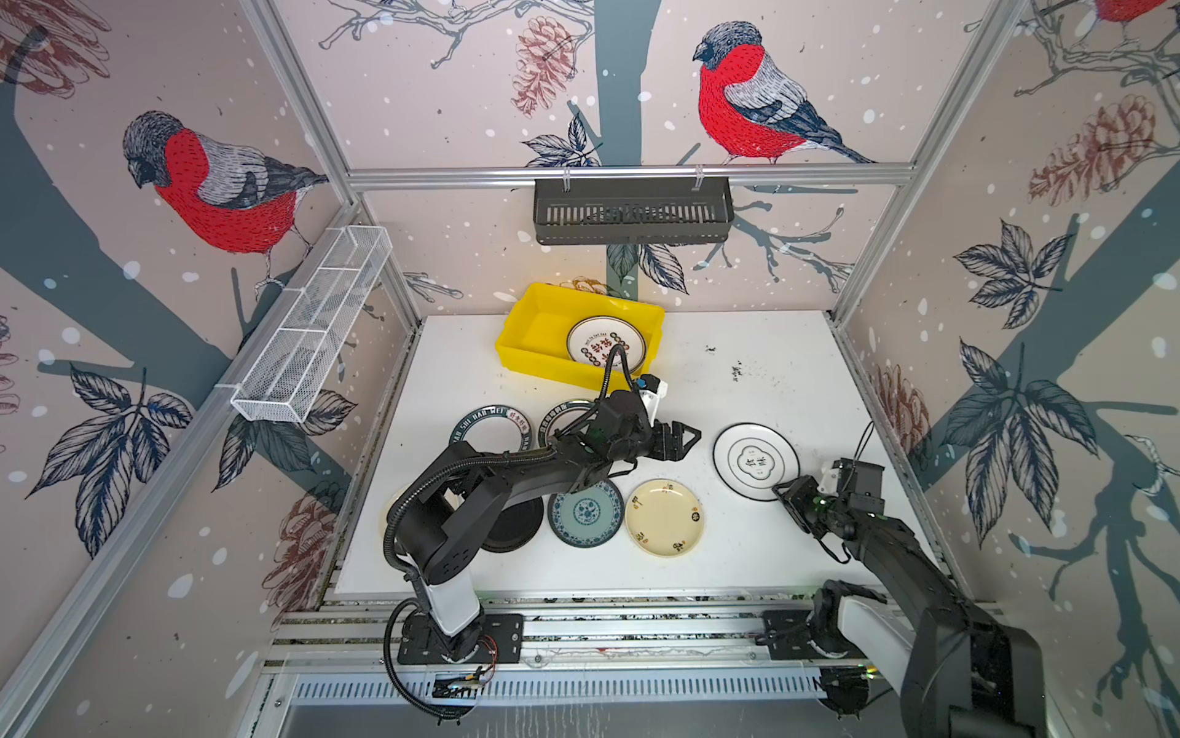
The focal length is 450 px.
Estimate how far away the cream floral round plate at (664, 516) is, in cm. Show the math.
True span ≈ 14.3 cm
Edges: (637, 489), (691, 544)
Span in pixels = √((691 − 637)² + (544 − 489)²) = 77 px
Depth = focal length × true span / span in pixels = 450 × 14.3 / 77 = 83.6 cm
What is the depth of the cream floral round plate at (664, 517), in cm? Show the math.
True span ≈ 15.8 cm
Edges: (636, 545), (692, 489)
Span in pixels = √((692 − 636)² + (545 − 489)²) = 79 px
Depth = focal length × true span / span in pixels = 450 × 15.8 / 79 = 90.0 cm
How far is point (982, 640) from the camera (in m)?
0.440
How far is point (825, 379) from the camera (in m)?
1.112
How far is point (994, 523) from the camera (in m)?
0.776
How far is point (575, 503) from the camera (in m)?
0.896
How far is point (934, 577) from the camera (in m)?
0.506
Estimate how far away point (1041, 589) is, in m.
0.687
